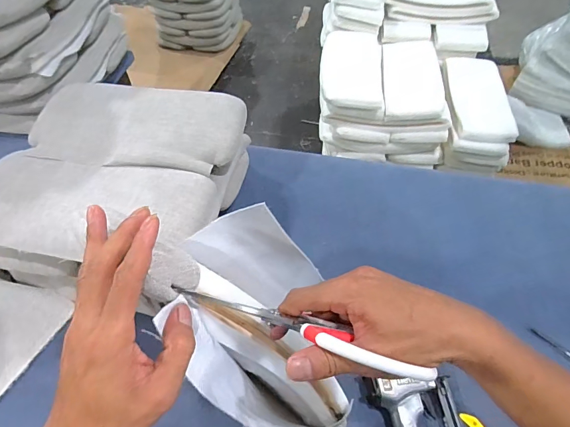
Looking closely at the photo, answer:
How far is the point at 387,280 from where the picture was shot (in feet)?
0.929

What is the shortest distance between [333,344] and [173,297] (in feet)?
0.388

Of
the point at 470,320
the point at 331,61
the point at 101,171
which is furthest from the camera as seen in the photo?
the point at 331,61

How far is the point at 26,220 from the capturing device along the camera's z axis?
0.609 metres

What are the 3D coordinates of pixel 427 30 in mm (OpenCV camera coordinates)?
(636, -818, 1692)

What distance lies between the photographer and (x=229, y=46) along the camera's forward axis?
7.754 ft

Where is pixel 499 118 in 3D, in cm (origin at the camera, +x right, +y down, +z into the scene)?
(78.3, -34.8, 139.6)

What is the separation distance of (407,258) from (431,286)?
0.233 ft

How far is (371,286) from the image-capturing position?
0.900 ft

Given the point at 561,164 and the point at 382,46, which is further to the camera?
the point at 561,164

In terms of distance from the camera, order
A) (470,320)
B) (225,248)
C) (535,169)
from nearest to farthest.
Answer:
(470,320) → (225,248) → (535,169)

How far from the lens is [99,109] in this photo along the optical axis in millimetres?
775

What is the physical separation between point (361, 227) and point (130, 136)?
0.526 meters

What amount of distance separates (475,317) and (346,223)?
23.21 inches

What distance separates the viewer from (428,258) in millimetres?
795

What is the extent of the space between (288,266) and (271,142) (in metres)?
1.692

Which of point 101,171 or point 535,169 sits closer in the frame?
point 101,171

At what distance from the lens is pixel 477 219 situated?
0.849m

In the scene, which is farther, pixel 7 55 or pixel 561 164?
pixel 561 164

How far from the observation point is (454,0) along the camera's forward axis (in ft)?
5.429

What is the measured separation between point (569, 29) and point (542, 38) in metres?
0.246

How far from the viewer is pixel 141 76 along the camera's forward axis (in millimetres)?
2097

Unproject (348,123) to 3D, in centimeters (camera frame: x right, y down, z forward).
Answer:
(24.2, -34.3, 143.0)
